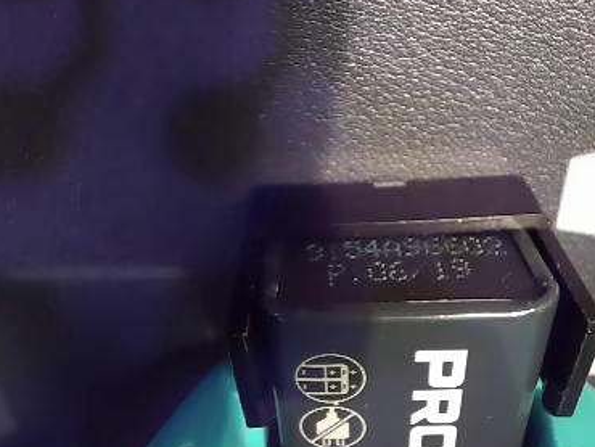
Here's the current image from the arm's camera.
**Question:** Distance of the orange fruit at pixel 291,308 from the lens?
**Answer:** Not visible

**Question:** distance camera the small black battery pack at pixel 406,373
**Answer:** 8.9 cm

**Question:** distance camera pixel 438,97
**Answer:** 10.1 cm

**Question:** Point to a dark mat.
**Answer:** 510,4

